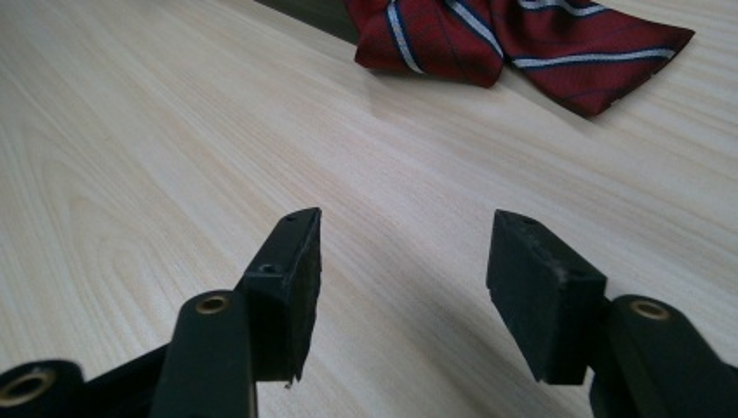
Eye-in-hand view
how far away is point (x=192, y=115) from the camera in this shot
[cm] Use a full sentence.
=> The distance between the lens and point (x=192, y=115) is 20.6 cm.
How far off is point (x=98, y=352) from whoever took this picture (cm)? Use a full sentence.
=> Seen from the camera, point (x=98, y=352) lies at a depth of 15.4 cm.
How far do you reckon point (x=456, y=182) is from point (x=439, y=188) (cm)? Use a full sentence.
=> Going straight from point (x=456, y=182) to point (x=439, y=188) covers 0.8 cm.
